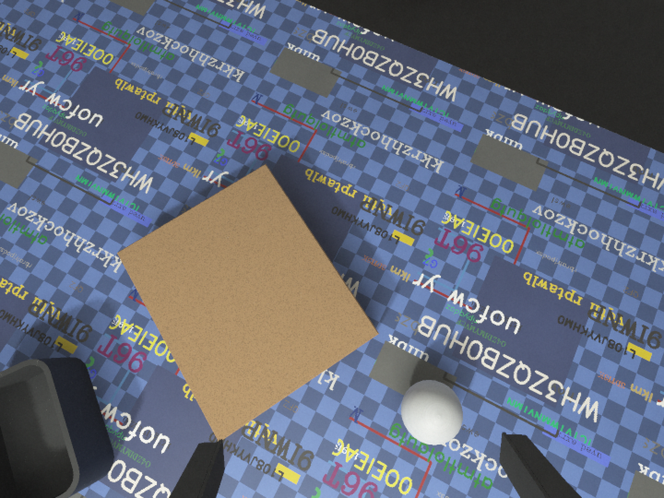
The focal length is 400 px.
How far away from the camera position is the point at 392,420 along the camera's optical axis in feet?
1.00

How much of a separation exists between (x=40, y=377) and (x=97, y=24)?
0.33m

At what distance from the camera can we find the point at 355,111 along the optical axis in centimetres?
36.5

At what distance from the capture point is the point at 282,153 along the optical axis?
0.36 m

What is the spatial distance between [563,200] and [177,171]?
0.34m

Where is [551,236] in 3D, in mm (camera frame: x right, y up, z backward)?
(185, 10, -335)

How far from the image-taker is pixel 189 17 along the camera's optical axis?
15.39 inches

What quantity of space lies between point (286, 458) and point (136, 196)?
249 millimetres

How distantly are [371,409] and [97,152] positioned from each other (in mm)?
324

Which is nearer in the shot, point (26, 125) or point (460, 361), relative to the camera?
point (460, 361)

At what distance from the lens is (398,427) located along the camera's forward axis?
302 millimetres

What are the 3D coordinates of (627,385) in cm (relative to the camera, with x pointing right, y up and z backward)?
(22.7, -10.5, -30.7)

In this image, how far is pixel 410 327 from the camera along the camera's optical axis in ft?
1.05

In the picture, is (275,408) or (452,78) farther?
(452,78)

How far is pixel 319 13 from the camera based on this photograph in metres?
0.39

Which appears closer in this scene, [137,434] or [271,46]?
[137,434]

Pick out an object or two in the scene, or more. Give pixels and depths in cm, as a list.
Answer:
- tray (40, 432): 30.3 cm
- ball (432, 412): 26.5 cm
- box (245, 300): 29.3 cm

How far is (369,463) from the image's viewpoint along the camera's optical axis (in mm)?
297
